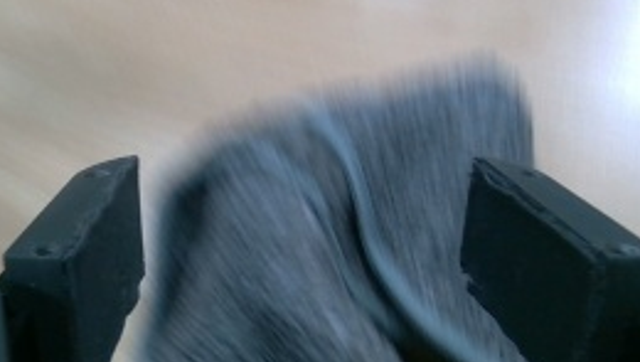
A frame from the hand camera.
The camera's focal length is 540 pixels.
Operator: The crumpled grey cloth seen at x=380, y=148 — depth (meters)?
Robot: ~0.200m
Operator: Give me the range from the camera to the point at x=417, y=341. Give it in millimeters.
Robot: ~164mm
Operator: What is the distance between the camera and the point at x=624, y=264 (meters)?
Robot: ~0.071m
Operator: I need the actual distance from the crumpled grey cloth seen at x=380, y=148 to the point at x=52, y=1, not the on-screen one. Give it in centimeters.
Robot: ~21.2cm
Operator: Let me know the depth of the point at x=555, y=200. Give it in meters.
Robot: ~0.086m
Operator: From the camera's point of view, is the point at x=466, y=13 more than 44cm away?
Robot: no
